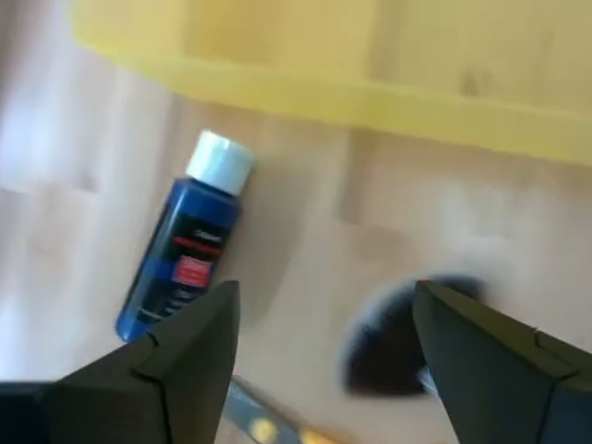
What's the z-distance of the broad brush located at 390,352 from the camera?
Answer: Roughly 7.1 inches from the viewpoint.
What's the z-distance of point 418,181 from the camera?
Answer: Roughly 7.2 inches from the viewpoint.
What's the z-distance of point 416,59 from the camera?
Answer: Roughly 7.3 inches from the viewpoint.
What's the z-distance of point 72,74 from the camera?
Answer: Roughly 8.8 inches from the viewpoint.
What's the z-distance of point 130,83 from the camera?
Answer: Roughly 8.5 inches from the viewpoint.
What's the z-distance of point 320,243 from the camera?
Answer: Roughly 7.5 inches from the viewpoint.
